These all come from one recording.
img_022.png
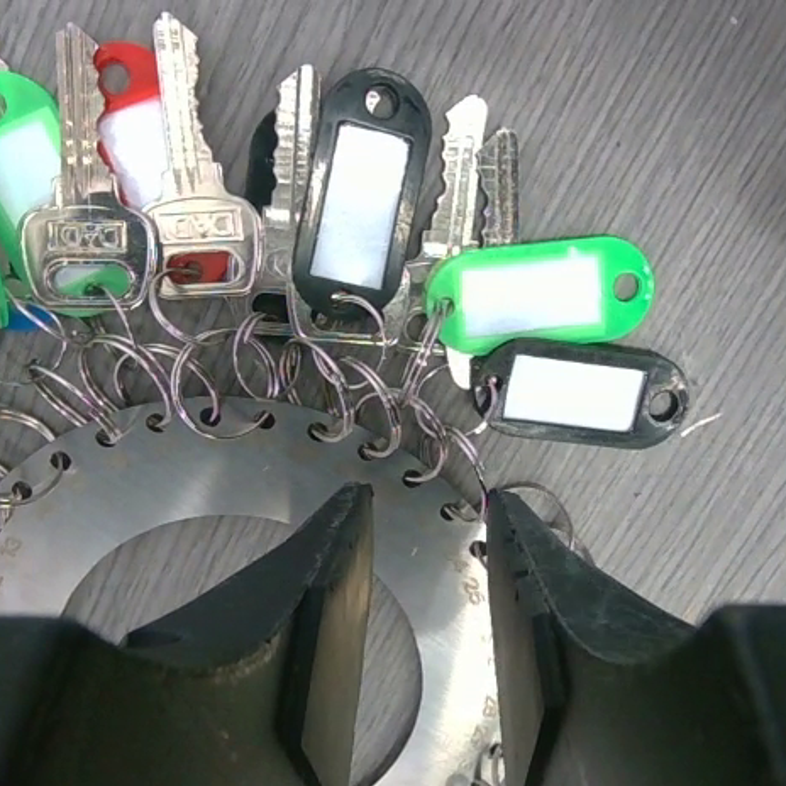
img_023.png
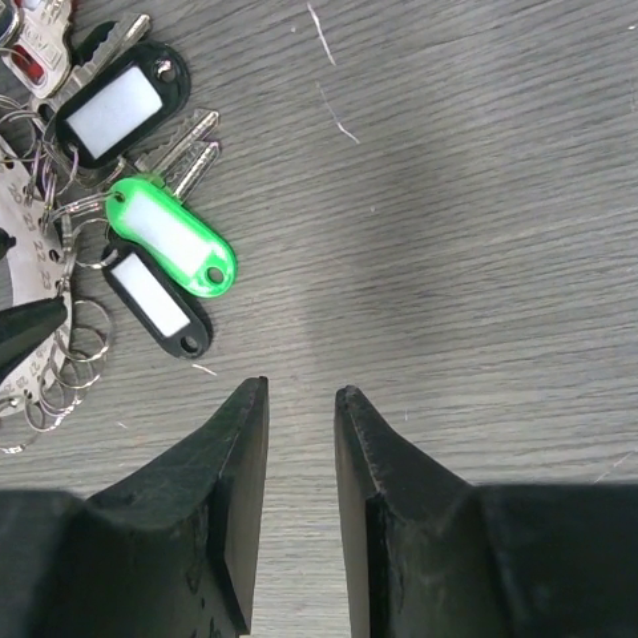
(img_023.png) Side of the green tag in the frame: left.
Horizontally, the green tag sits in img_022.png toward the right.
